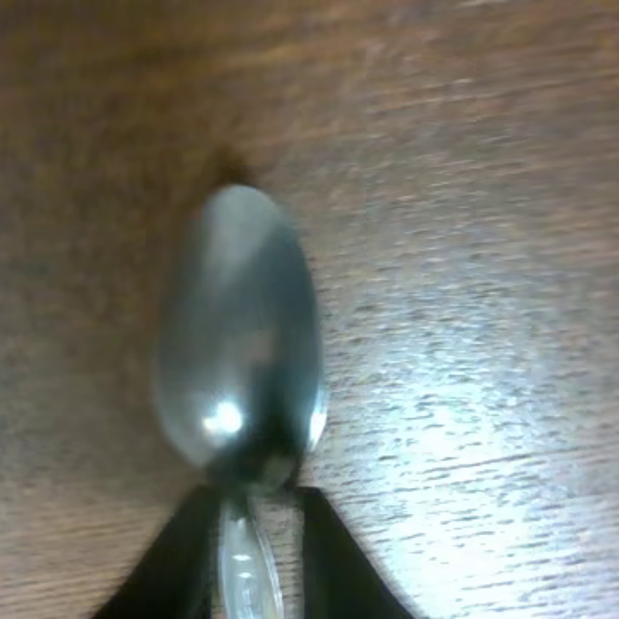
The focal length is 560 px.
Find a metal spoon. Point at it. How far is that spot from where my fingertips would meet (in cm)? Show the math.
Where the fingertips would meet: at (250, 512), depth ≈ 9.5 cm
Metal spoon: at (239, 380), depth ≈ 8.5 cm
Ahead = object depth - fingertip depth = 8.5 - 9.5 = -1.0 cm
Right of the fingertips ≈ -0.2 cm
Down from the fingertips ≈ -2.4 cm
Straight-line distance = √(ahead² + right² + down²) = √((-1.0)² + (-0.2)² + (-2.4)²) = 2.6 cm
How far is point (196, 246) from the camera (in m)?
0.08
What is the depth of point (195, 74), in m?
0.07
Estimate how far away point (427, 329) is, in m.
0.09
